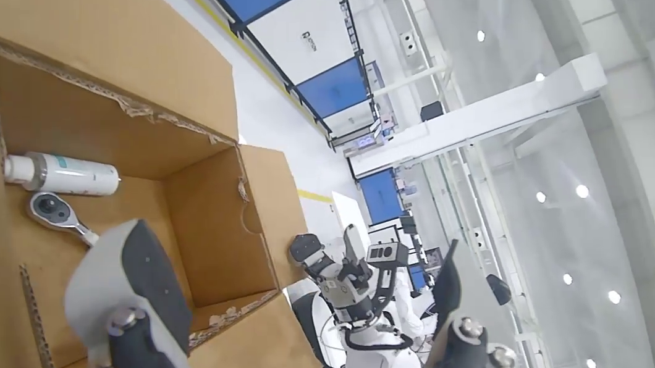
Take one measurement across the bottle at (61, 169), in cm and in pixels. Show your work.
True span ≈ 3.9 cm
Edge pixels: (60, 193), (63, 156)
Span in pixels = √((63 - 60)² + (193 - 156)²) = 37 px
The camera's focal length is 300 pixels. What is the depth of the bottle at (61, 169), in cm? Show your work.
Distance = focal length × true span / span in pixels = 300 × 3.9 / 37 = 31.6 cm
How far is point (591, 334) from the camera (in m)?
5.276
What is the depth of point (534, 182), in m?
5.724
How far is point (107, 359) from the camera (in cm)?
7.6
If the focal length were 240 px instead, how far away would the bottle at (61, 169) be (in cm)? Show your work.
Distance = focal length × true span / span in pixels = 240 × 3.9 / 37 = 25.3 cm
